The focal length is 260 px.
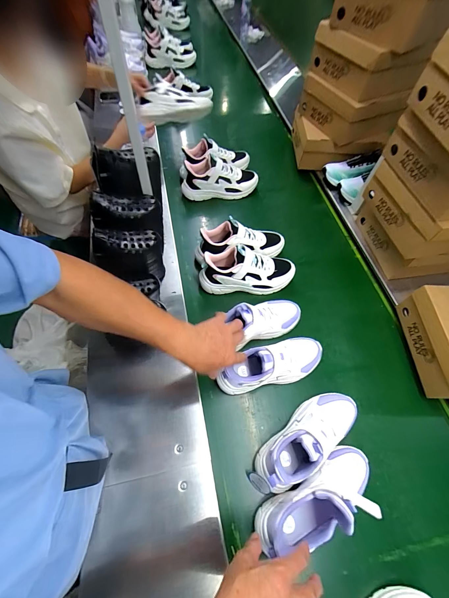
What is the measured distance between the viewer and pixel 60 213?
95.8cm

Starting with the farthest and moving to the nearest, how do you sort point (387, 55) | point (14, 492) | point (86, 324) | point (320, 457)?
1. point (387, 55)
2. point (320, 457)
3. point (86, 324)
4. point (14, 492)

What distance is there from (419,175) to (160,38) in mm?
1395

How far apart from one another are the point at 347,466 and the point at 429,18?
3.367 feet

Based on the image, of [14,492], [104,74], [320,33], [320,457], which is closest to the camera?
[14,492]

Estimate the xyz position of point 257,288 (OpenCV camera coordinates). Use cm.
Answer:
(9.2, -2.8, 72.1)

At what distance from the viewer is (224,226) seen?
722mm

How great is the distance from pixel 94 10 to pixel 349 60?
3.736 ft

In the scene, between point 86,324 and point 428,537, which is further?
point 428,537

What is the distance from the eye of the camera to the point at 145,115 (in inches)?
34.70

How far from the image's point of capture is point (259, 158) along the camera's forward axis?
1.066 metres

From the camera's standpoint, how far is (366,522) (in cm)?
50.4

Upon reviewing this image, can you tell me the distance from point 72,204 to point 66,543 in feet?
3.268

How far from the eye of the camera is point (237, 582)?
1.037 feet

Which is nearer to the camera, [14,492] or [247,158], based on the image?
[14,492]

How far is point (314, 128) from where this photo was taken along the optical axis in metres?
0.906

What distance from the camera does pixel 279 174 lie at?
1000 mm

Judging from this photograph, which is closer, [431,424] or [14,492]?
[14,492]

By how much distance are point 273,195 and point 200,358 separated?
0.744 meters

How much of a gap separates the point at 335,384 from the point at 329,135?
31.93 inches

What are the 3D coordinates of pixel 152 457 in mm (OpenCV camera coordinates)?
(-140, 310, 513)

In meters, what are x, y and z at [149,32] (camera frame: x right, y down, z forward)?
(-0.374, -1.333, 1.310)

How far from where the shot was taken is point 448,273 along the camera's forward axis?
0.773m
